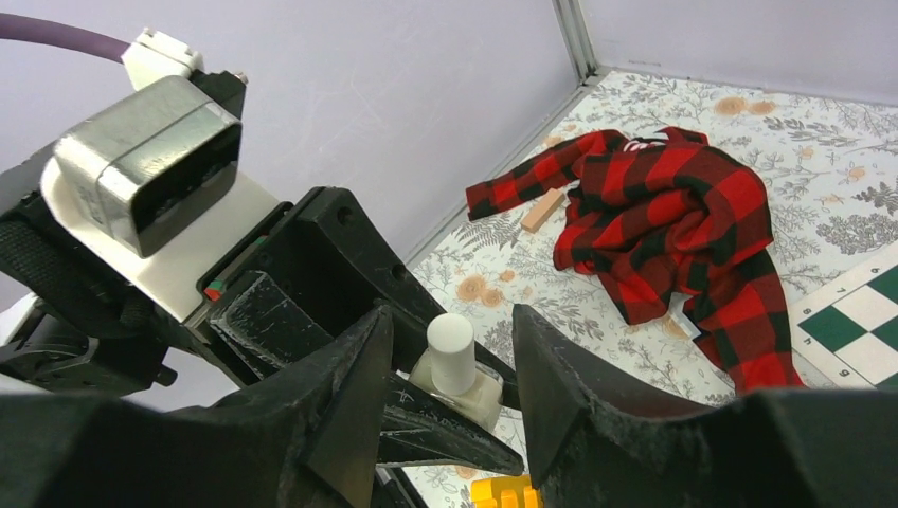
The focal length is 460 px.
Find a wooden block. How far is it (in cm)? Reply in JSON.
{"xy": [534, 219], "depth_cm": 67.6}
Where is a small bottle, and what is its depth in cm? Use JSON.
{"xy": [450, 375], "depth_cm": 15.7}
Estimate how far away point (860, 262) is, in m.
0.45
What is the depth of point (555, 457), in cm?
8.6
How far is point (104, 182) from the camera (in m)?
0.11
